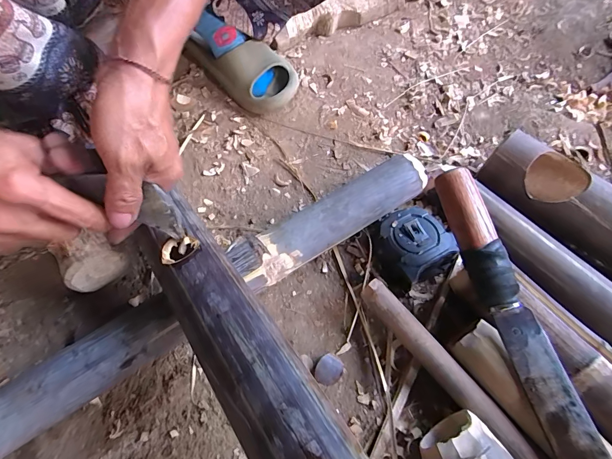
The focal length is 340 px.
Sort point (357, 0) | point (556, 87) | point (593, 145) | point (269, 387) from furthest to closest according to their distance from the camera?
point (357, 0) > point (556, 87) > point (593, 145) > point (269, 387)

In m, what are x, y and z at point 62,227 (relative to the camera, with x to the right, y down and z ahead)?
(-0.180, -0.002, 0.253)

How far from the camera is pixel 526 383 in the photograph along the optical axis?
0.293 meters

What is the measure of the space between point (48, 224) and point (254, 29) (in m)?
0.431

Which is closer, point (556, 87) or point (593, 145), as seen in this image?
point (593, 145)

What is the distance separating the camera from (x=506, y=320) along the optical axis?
1.021 ft

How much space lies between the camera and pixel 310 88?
1.859 feet

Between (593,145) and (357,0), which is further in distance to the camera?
(357,0)

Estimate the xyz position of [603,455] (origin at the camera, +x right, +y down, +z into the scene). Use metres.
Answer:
(0.236, 0.179, 0.272)

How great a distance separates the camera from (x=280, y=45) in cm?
59.5

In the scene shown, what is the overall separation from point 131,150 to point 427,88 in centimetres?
48.1

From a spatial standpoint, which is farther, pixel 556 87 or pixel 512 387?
pixel 556 87

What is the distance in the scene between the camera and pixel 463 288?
350 mm

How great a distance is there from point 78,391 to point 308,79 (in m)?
0.522

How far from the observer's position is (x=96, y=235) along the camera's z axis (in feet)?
1.190

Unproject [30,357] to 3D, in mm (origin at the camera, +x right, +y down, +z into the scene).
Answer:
(-292, 136, 362)

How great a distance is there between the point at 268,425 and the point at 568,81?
0.688m

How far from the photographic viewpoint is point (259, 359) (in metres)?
0.230

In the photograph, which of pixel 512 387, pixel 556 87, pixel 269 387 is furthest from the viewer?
pixel 556 87

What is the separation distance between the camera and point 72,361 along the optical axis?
306 millimetres

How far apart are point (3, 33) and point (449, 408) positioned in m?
0.440

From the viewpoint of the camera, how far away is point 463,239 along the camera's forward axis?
0.324 metres

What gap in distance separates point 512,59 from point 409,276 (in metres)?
0.506
